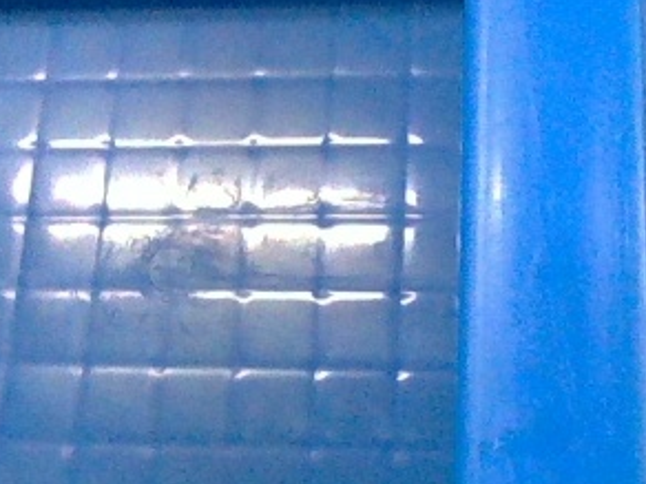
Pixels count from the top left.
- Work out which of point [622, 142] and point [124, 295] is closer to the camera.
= point [622, 142]
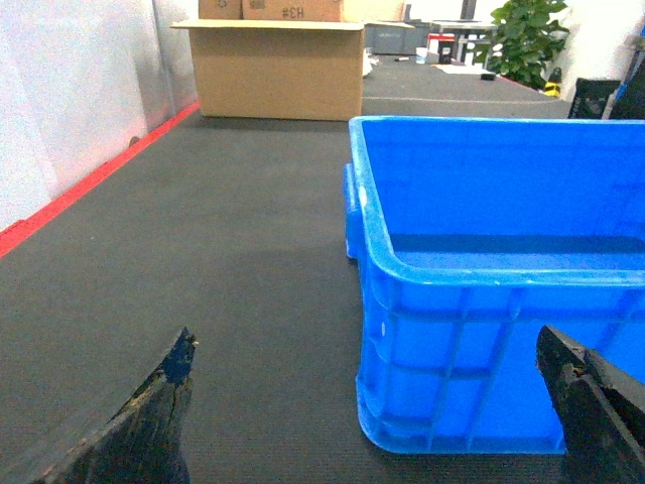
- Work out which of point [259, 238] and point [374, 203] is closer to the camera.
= point [374, 203]
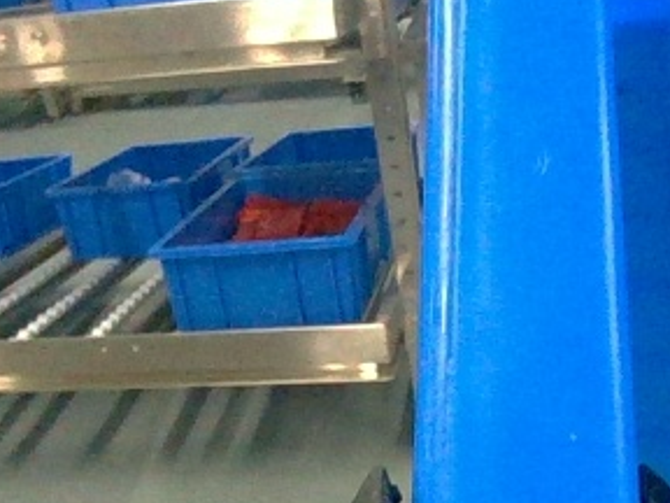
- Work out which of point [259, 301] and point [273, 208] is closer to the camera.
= point [259, 301]
